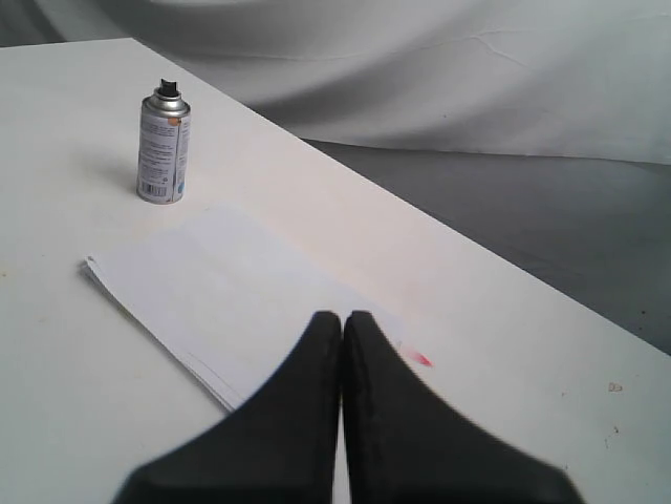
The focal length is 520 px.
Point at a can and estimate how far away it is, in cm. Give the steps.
Pixel: (164, 112)
Opposite edges: (160, 203), (167, 81)
Apparent size = √((167 - 160)² + (203 - 81)²) = 122 px
Physical size ≈ 15.9 cm
Distance = focal length · physical size / apparent size = 520 · 15.9 / 122 = 67.8 cm
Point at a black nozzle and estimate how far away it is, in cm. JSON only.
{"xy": [169, 88], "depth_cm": 63.9}
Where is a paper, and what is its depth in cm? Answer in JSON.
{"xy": [220, 289], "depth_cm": 59.7}
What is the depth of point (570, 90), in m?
0.92
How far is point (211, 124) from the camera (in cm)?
92.1
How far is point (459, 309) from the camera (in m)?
0.68
